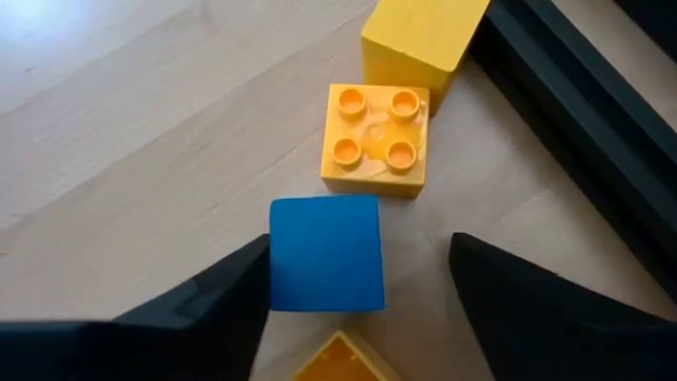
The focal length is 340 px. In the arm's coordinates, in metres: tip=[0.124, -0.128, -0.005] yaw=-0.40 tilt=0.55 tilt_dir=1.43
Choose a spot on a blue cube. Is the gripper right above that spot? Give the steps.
Blue cube: at (325, 254)
Spot straight below the gripper: (372, 249)
Gap right in the picture ≈ -0.011 m
Gap up in the picture ≈ -0.002 m
Picture right, in the arm's axes = (cos(yaw), sin(yaw)) = (cos(-0.40), sin(-0.40)) = (0.921, -0.389)
Picture up, in the arm's axes = (-sin(yaw), cos(yaw)) = (0.389, 0.921)
Move = gap right × picture right + gap up × picture up = -0.011 × (0.921, -0.389) + (-0.002) × (0.389, 0.921) = (-0.011, 0.002) m
Goal = tip + move = (0.124, -0.128) + (-0.011, 0.002) = (0.113, -0.126) m
Length of the move = √((-0.011)² + 0.002²) = 0.011 m
Lined up (within 0.02 m)? 0.011 < 0.02, so yes
